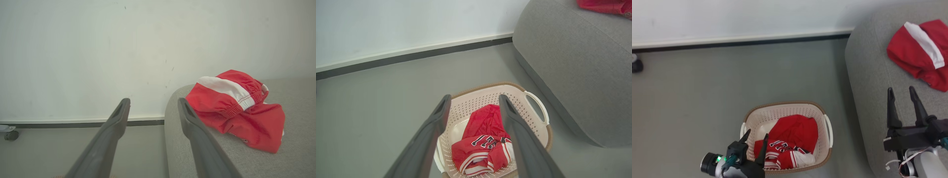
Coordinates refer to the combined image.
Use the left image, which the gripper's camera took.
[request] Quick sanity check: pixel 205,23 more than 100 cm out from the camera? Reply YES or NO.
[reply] NO.
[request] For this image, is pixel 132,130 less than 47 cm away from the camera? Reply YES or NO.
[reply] NO.
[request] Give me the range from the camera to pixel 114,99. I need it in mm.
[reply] 619 mm.
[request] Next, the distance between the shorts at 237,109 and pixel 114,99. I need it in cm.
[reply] The distance is about 55.7 cm.
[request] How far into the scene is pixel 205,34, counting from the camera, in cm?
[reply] Roughly 47.2 cm.
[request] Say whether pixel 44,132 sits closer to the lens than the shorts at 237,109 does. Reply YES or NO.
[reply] NO.
